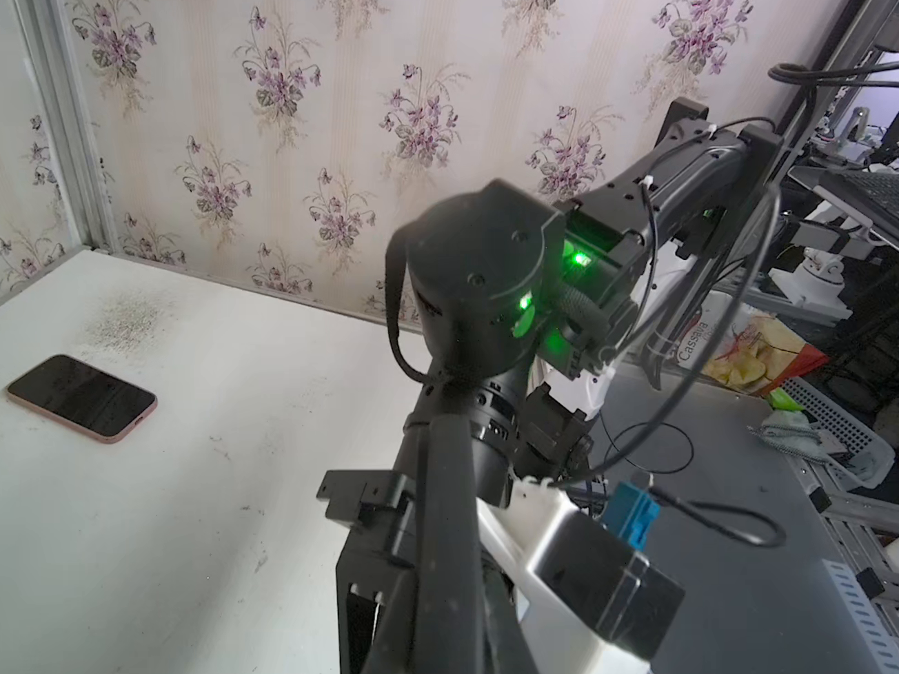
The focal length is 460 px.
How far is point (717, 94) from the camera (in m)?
0.651
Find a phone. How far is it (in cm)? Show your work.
Position in the image: (67, 390)
Edge pixels: (27, 372), (138, 422)
Apparent span = sqrt((138 - 27)^2 + (422 - 372)^2) = 122 px
Actual span ≈ 15.5 cm
Distance = focal length * actual span / apparent span = 460 * 15.5 / 122 = 58.4 cm
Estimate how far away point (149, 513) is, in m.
0.486
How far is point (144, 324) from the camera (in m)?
0.682
